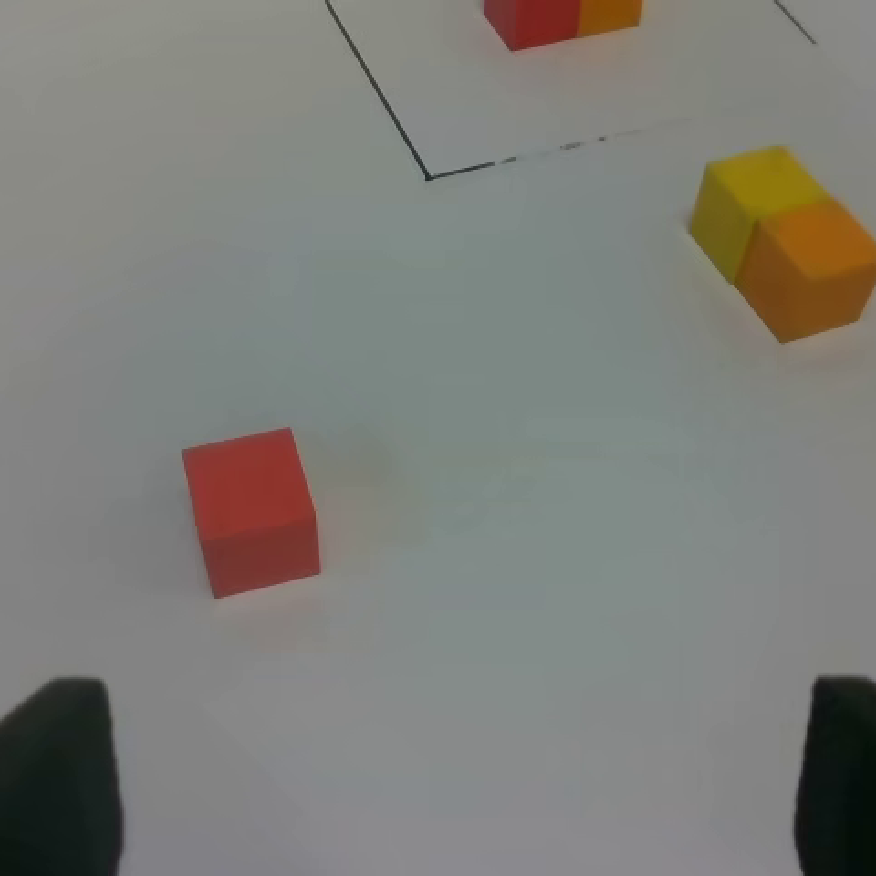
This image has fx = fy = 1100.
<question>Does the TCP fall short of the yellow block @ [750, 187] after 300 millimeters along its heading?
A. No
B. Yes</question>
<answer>B</answer>
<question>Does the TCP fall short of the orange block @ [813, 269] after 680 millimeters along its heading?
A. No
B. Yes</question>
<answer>A</answer>
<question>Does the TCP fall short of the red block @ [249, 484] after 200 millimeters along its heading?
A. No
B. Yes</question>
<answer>B</answer>
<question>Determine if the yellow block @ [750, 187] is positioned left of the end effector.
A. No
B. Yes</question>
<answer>A</answer>
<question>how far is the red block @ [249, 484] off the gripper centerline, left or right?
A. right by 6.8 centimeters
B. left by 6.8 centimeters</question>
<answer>B</answer>
